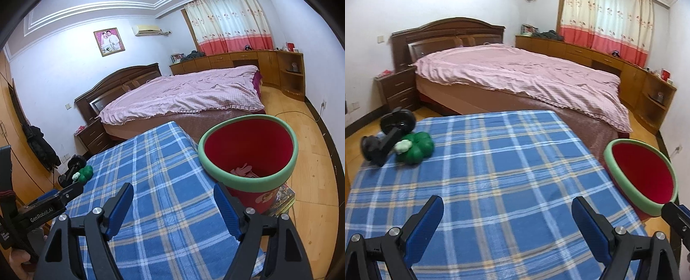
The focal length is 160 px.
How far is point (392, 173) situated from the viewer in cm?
25.4

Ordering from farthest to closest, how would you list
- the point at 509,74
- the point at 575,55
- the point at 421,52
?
the point at 575,55, the point at 421,52, the point at 509,74

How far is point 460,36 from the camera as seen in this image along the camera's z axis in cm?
193.3

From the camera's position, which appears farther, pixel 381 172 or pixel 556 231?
pixel 381 172

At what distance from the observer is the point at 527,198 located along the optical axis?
25.4cm

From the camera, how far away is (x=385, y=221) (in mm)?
173

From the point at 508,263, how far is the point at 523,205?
0.315ft

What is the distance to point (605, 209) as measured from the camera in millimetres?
239

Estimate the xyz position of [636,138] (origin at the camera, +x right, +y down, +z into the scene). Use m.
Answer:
(1.466, -0.043, 1.589)

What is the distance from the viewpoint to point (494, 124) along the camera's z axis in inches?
16.84

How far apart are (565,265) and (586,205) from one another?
0.145m

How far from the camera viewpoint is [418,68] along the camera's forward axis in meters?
1.381

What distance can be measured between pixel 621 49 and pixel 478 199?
3.469 meters

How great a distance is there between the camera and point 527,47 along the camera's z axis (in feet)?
10.140

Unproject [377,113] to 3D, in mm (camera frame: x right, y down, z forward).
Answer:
(-1691, -372, 1414)

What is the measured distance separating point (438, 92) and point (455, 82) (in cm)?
29.3

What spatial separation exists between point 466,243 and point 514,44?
377.4cm

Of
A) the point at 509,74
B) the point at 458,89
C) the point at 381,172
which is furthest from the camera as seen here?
the point at 458,89

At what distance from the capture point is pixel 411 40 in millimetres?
1388

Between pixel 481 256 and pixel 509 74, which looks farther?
pixel 509 74

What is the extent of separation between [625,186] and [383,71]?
2.253 meters

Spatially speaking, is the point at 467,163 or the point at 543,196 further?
the point at 467,163

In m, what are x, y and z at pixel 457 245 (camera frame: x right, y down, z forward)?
(-0.082, 0.145, 0.175)
